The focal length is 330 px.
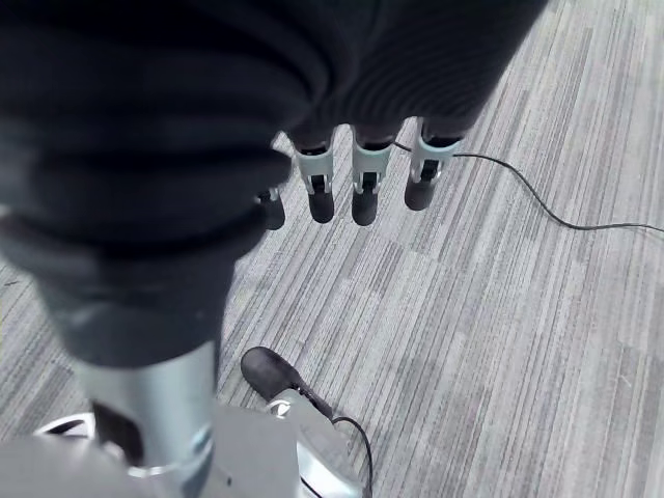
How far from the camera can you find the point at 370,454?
61.2 cm

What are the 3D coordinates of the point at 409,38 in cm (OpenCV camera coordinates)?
(2.1, -5.1, 7.5)

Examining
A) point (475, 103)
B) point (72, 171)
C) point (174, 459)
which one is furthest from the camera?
point (174, 459)

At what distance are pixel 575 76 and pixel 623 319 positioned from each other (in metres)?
0.69

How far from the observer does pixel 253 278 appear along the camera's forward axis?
2.314 feet

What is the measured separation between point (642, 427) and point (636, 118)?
0.80 meters

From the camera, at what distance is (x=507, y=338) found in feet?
2.27

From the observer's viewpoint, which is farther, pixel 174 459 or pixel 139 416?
pixel 174 459

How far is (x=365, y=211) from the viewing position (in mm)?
249

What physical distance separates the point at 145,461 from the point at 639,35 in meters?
1.58

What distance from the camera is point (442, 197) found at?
2.585 ft

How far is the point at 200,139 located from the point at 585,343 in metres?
0.89

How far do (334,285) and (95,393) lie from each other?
63.0 centimetres

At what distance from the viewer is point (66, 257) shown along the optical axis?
6.1 centimetres

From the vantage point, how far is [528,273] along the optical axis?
739mm

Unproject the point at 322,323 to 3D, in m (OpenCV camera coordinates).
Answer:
(0.012, 0.122, 0.683)

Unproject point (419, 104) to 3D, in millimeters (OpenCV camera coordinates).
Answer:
(30, -47, 96)

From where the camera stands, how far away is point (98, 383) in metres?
0.08

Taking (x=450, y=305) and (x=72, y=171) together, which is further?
(x=450, y=305)

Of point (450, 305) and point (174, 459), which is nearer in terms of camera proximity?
point (174, 459)

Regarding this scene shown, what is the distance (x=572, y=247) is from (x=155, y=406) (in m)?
0.92

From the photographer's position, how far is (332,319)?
68.6 centimetres

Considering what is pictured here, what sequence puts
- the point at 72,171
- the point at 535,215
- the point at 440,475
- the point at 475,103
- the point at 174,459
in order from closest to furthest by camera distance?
the point at 72,171 → the point at 475,103 → the point at 174,459 → the point at 440,475 → the point at 535,215
